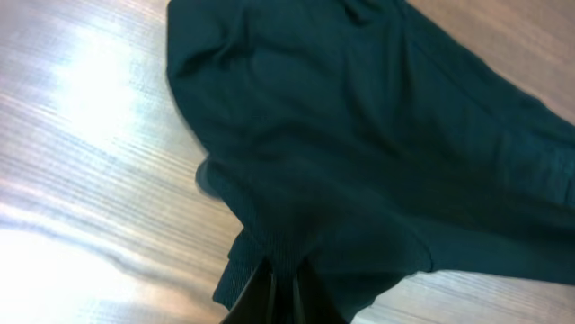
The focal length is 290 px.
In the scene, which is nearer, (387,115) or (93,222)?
(93,222)

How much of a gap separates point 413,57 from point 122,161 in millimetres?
354

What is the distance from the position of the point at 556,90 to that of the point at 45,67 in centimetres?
64.4

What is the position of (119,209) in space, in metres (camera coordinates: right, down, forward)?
(-0.164, 0.045, 0.283)

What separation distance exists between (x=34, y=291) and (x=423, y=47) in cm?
49.3

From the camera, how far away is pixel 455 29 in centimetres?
38.6

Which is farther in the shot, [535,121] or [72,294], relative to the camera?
[535,121]

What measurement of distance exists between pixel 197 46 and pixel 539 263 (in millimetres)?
510

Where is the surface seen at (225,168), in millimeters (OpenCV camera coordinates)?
(-65, 6, 299)

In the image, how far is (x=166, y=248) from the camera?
0.29 meters

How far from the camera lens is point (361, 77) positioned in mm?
343

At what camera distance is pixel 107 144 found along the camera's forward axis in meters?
0.28

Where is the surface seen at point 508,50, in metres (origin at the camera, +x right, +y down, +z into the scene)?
(0.311, -0.158, 0.407)

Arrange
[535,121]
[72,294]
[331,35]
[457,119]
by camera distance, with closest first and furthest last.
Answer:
[72,294] < [331,35] < [457,119] < [535,121]

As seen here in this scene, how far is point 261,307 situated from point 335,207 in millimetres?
267

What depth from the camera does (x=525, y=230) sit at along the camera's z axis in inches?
15.21

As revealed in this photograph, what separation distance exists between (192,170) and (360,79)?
216 mm

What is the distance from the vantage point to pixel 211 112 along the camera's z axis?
299 millimetres

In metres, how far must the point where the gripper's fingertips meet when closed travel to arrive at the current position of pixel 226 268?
0.23

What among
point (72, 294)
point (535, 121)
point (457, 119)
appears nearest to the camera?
point (72, 294)

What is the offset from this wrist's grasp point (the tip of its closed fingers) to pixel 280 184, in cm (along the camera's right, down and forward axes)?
(-0.7, -1.1, 21.3)

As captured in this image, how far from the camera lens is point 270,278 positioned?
74 mm

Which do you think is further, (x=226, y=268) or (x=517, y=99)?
(x=517, y=99)

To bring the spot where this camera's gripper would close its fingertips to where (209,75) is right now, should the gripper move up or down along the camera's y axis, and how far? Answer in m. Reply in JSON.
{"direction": "up", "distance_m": 0.124}

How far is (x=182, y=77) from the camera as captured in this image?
0.961ft

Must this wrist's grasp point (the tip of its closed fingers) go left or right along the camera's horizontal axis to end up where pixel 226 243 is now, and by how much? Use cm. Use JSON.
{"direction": "left", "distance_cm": 6.3}

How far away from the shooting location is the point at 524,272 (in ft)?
1.28
